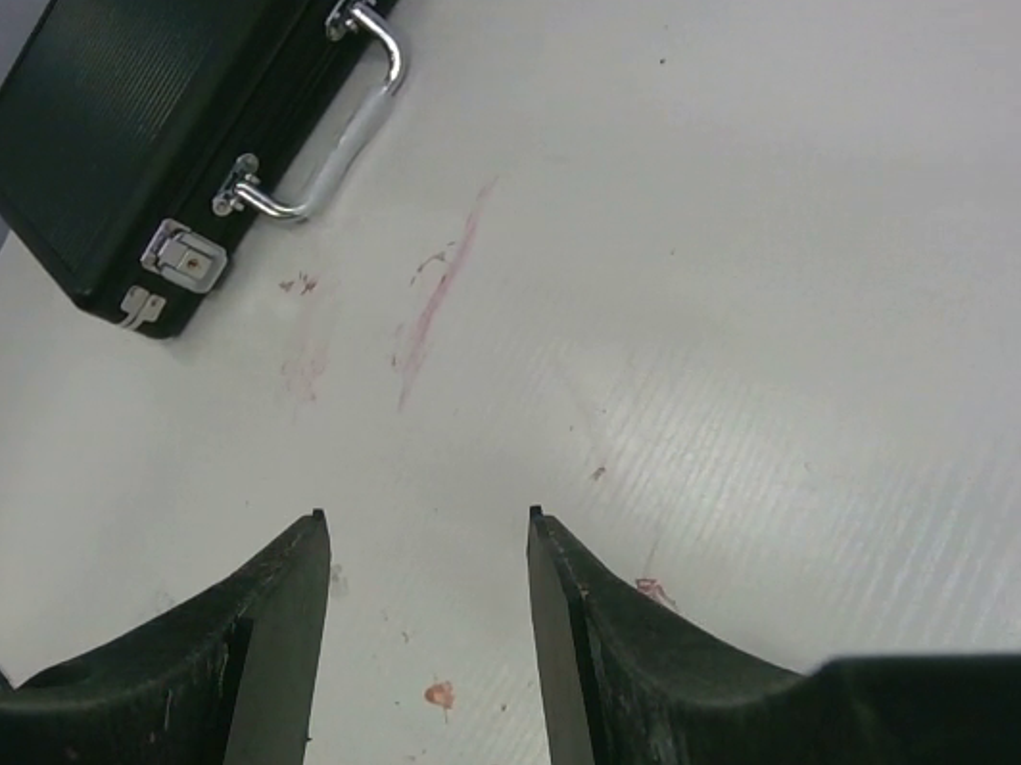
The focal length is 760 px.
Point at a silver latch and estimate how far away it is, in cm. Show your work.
Pixel: (177, 254)
Edges: (152, 240), (218, 277)
Size in pixels = sqrt((218 - 152)^2 + (277 - 240)^2) = 76 px
Physical size: about 3.8 cm
Depth = focal length * physical size / size in pixels = 760 * 3.8 / 76 = 38.0 cm
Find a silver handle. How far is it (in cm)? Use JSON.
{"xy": [352, 18], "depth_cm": 36.6}
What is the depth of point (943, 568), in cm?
22.2
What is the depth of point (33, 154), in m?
0.425
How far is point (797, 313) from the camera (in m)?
0.259
